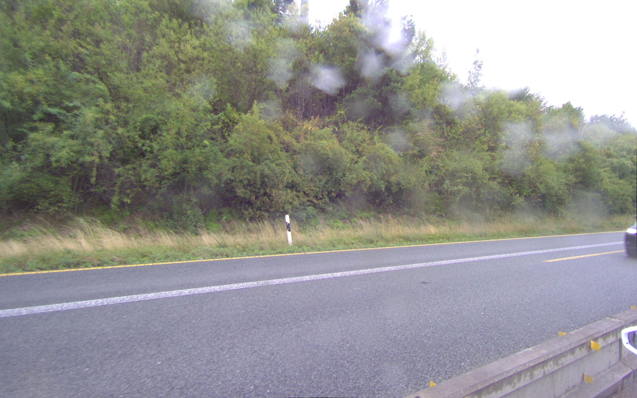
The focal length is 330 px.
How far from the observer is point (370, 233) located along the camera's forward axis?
11.9 m

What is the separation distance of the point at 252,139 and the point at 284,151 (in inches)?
89.7

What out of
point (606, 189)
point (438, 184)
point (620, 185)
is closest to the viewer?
point (438, 184)

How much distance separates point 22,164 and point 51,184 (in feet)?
2.96

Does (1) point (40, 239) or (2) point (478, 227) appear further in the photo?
(2) point (478, 227)

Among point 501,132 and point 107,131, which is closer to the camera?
point 107,131

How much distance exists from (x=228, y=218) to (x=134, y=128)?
4.98 metres

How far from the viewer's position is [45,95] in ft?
33.1

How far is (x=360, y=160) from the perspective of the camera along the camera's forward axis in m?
15.1

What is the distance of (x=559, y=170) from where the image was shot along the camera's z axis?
26.9 m

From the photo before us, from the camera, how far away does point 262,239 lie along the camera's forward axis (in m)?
9.42

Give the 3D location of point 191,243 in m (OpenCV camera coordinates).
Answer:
(-3.44, 1.08, 8.72)

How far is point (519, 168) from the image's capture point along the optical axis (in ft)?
71.6

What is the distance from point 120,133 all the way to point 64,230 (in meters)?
3.21

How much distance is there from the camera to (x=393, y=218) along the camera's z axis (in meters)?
16.1

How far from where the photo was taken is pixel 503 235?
14555 mm

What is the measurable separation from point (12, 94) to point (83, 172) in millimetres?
2833

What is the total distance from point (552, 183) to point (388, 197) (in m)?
17.0

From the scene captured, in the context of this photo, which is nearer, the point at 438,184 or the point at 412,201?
the point at 412,201

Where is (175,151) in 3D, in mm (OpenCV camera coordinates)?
(-4660, -1535, 10480)

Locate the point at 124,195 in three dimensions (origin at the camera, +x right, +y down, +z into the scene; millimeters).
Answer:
(-6341, -188, 10571)

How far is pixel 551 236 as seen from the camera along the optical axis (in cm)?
1446

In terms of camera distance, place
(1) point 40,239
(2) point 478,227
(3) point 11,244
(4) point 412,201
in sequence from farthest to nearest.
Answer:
1. (4) point 412,201
2. (2) point 478,227
3. (1) point 40,239
4. (3) point 11,244
